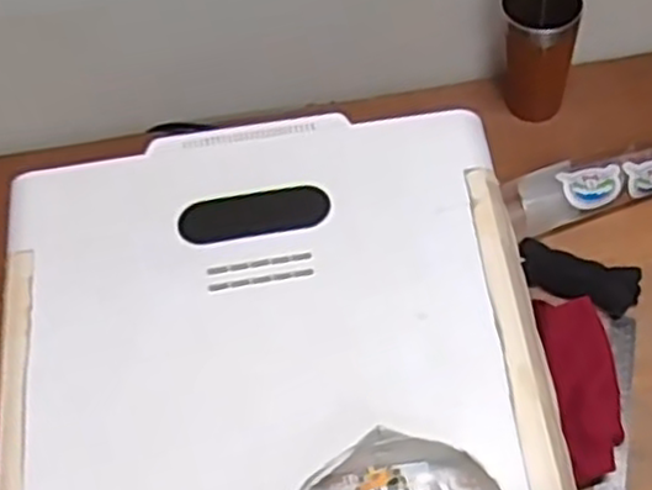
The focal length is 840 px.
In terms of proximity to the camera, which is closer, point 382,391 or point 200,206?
point 382,391

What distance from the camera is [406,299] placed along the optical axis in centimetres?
65.8

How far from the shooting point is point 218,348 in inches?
26.49

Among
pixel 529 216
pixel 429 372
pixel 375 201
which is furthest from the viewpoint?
pixel 529 216

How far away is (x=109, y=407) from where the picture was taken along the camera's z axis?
2.141 ft

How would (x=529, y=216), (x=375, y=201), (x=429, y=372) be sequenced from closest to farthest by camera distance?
(x=429, y=372) < (x=375, y=201) < (x=529, y=216)

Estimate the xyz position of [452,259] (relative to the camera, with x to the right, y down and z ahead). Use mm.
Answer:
(101, 12, 665)

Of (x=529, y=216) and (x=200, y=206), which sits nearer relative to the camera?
(x=200, y=206)

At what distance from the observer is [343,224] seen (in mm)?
701

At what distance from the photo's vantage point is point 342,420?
25.29 inches

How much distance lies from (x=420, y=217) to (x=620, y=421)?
27.5 centimetres

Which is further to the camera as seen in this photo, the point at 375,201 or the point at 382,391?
the point at 375,201

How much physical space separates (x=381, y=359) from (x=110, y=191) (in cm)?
27.2

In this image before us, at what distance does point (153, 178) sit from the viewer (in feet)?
2.455

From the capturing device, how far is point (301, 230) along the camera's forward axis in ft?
2.314

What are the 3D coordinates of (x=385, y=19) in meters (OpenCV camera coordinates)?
(0.078, -0.285, 1.091)

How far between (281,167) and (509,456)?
31.5 cm

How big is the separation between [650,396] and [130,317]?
0.469 metres

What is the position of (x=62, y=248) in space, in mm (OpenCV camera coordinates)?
(-208, 5, 727)

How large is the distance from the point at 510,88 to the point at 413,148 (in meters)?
0.244

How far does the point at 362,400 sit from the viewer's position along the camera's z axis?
2.106 feet

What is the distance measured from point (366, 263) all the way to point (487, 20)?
1.648ft

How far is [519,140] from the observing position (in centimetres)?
93.7
